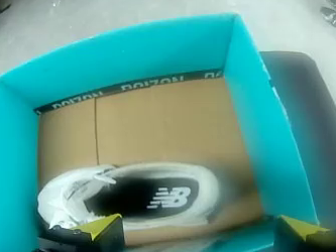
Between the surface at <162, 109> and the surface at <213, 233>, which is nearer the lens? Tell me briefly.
The surface at <213, 233> is closer to the camera.

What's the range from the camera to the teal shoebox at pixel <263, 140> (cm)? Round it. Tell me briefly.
26 cm.

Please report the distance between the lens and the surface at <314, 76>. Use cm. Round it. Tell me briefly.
Close to 38 cm.

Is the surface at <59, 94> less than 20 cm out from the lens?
No

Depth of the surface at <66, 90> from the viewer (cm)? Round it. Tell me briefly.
Approximately 36 cm.

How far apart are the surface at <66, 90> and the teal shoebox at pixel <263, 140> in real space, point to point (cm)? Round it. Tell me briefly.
Just about 34 cm.

